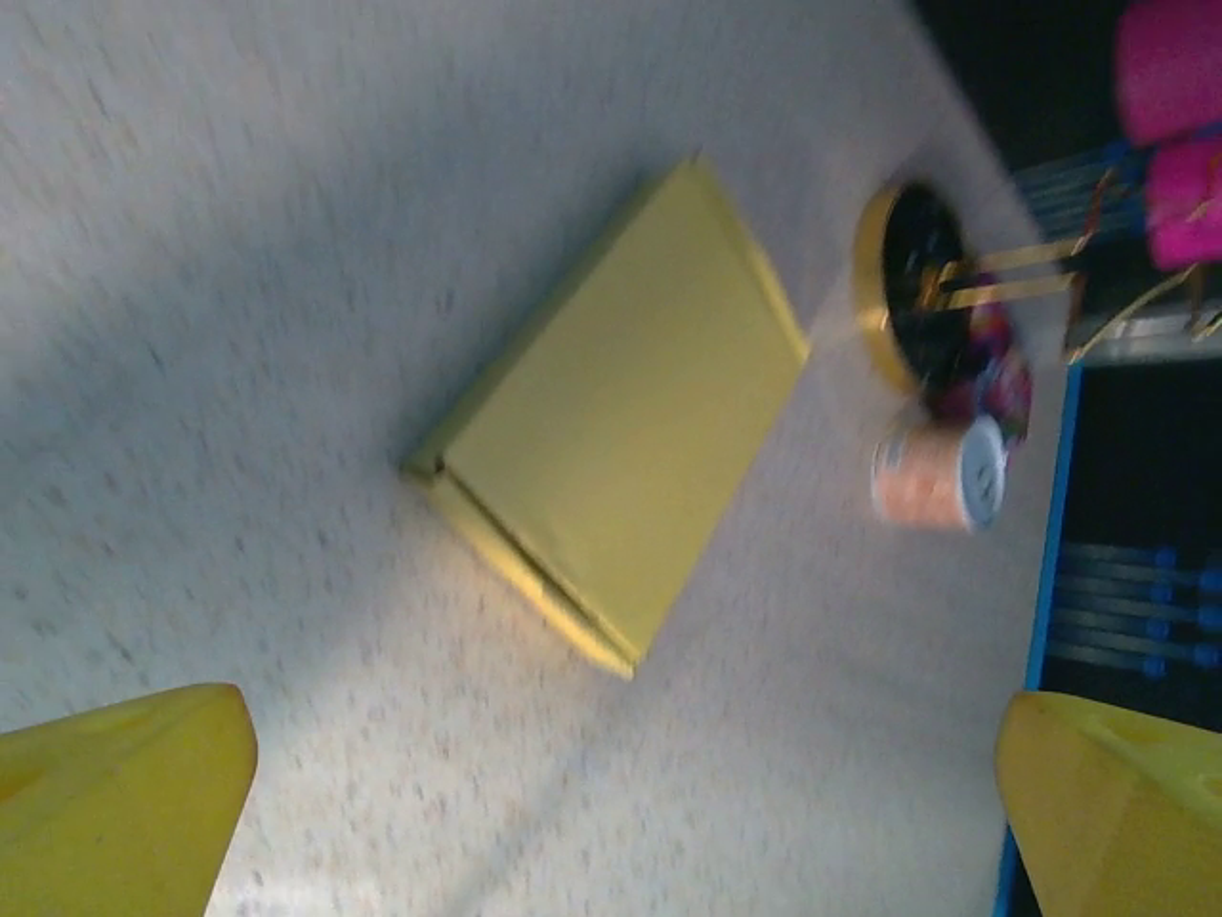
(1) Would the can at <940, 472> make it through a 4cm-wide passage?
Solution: No.
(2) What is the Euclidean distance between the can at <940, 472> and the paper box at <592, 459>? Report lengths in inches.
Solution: 11.3
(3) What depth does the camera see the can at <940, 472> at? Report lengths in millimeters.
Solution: 487
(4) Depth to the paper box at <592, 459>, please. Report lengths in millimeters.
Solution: 306
